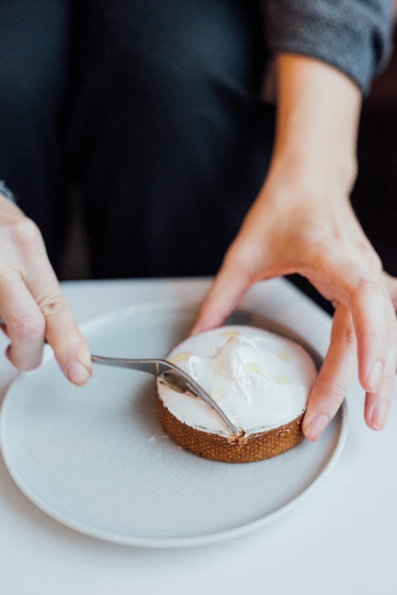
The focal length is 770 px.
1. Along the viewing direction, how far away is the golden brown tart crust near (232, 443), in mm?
390 mm
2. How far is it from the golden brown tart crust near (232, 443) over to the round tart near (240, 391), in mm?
27 mm
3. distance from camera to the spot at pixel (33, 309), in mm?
408 mm
